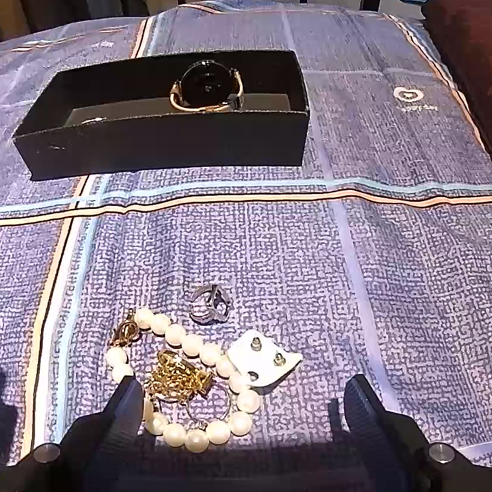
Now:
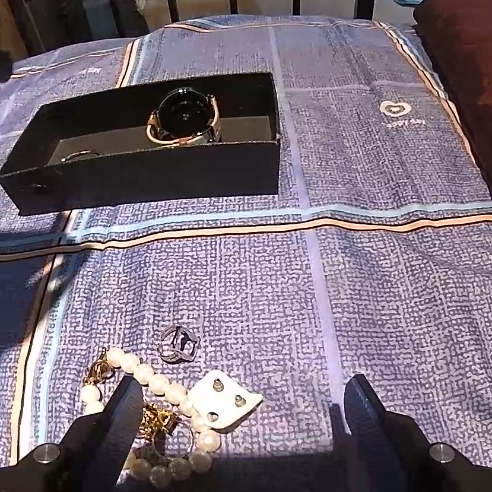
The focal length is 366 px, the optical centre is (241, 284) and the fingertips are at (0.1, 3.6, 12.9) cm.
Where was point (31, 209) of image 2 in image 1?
[44, 174]
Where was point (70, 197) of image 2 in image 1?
[87, 163]
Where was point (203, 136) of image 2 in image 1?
[230, 105]
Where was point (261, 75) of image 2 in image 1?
[282, 53]
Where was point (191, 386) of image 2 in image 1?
[226, 346]
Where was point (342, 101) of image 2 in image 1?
[357, 84]
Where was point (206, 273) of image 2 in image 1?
[236, 236]
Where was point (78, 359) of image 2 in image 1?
[101, 322]
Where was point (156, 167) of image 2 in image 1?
[180, 134]
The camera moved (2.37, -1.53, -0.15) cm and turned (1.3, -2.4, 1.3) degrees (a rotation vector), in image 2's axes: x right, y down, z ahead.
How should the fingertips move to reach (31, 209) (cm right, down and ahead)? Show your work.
In image 1: (44, 174)
Lens distortion: too large to triangulate
Depth by eye ~ 23.6 cm
Right of the camera ~ -15.6 cm
Down from the camera ~ -5.6 cm
From the fingertips = (right, down, depth) - fingertips = (-15.6, -5.6, 23.6) - (0.1, 3.6, 12.9) = (-15.7, -9.2, 10.7) cm
Between the fingers? no
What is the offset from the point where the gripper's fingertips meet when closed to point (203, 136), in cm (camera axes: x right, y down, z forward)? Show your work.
In image 1: (230, 105)
Lens distortion: noticeable, but triangulation still works here
With the camera's turn undone = (230, 105) rotated by (-1.3, 2.4, -1.3) degrees = (241, 115)
Parallax in x = 241 - 203 = 38 px
Pixels from centre = 241 - 241 = 0 px
Depth = (focal length * move right - pixels from centre * move ahead) / parallax = (366 * 2.37 - 0 * (-0.15)) / 38 = (867.42 - 0) / 38 = 867.42 / 38 = 22.8 cm
Right of the camera ~ -2.5 cm
Down from the camera ~ -9.9 cm
From the fingertips = (right, down, depth) - fingertips = (-2.5, -9.9, 22.8) - (0.1, 3.6, 12.9) = (-2.6, -13.5, 9.9) cm
Between the fingers? no
